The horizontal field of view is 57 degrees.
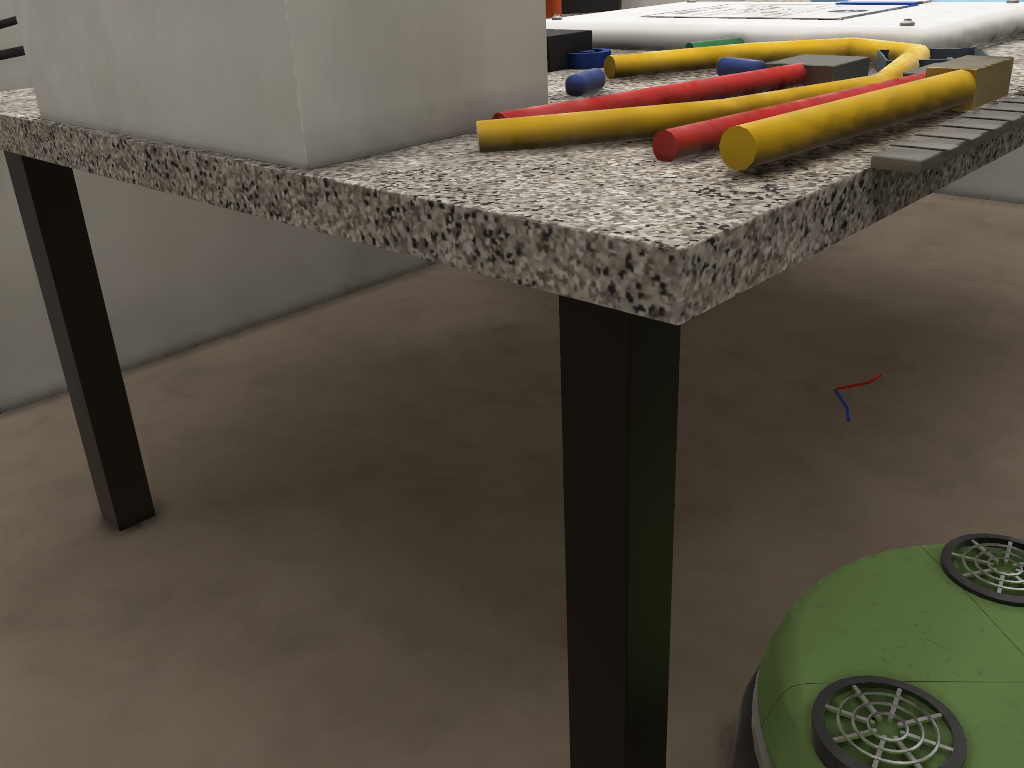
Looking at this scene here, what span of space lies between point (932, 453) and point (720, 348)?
627mm

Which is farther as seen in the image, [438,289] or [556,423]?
[438,289]

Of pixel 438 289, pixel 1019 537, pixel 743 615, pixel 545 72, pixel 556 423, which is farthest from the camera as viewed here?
pixel 438 289

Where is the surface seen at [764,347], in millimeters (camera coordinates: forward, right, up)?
(2306, 621, 90)

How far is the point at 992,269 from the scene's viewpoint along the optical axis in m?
2.752

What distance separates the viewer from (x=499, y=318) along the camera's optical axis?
2.567 metres

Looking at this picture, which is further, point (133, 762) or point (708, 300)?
point (133, 762)

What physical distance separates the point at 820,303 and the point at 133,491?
1.805m

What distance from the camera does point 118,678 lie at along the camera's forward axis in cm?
133.6

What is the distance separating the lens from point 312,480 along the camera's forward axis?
1.817 meters

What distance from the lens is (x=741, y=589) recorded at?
1455mm

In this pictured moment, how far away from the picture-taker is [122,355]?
2335mm

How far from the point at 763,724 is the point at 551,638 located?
455 millimetres

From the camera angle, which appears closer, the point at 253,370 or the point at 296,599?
the point at 296,599

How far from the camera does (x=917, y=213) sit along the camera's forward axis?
10.911ft

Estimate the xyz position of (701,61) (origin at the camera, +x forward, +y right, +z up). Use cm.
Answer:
(129.3, 26.1, 44.4)

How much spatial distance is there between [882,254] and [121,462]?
2.304 meters

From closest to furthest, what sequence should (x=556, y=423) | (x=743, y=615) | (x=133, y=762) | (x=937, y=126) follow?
(x=937, y=126) → (x=133, y=762) → (x=743, y=615) → (x=556, y=423)

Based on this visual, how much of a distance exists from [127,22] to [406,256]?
6.561 feet

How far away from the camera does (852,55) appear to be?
1.304m

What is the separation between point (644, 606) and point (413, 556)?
0.803m

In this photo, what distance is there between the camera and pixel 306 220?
82.4 cm

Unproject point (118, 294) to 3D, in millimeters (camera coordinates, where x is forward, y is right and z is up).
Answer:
(2286, -959, 218)
